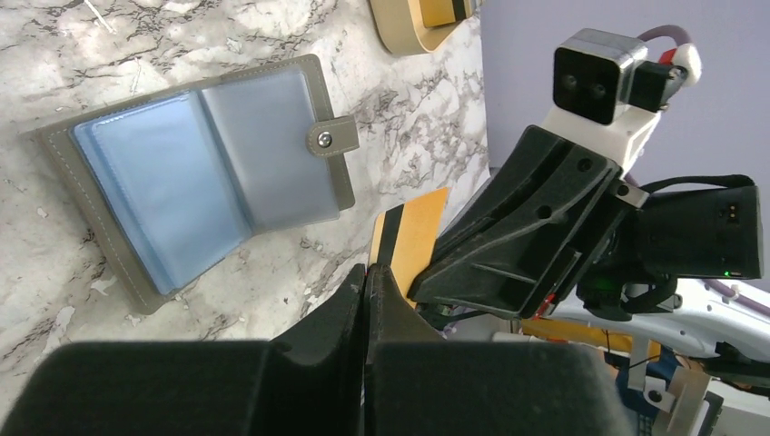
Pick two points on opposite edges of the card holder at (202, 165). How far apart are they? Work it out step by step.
Real size ≈ 14.0 cm
Opposite edges: (90, 224), (328, 102)
Size in pixels = sqrt((328 - 90)^2 + (224 - 102)^2) = 267 px
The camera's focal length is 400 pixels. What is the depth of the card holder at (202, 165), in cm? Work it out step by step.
Distance from the camera = focal length * real size / size in pixels = 400 * 14.0 / 267 = 21.0 cm
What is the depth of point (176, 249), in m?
0.216
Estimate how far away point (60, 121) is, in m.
0.175
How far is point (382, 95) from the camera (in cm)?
40.1
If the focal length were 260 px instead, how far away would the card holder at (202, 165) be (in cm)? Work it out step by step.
Distance from the camera = focal length * real size / size in pixels = 260 * 14.0 / 267 = 13.6 cm
